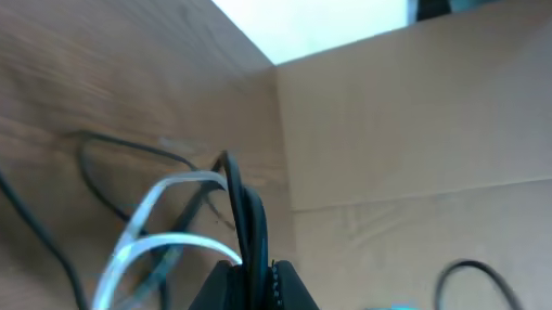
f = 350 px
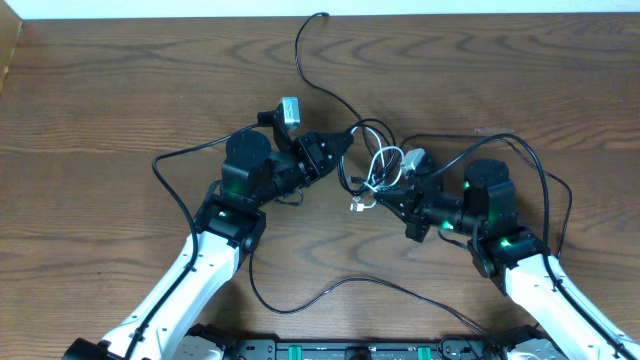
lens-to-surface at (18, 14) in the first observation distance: 28.4 centimetres.
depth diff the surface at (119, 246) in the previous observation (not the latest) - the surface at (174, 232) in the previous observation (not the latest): -8.9 centimetres.
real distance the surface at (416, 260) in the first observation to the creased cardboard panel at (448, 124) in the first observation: 32.2 centimetres.
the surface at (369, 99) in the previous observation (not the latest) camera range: 89.4 centimetres.
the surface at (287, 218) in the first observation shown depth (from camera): 89.4 centimetres.
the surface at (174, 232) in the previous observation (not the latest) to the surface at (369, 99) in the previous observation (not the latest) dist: 62.8 centimetres.
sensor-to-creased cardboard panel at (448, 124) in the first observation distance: 82.6 centimetres.
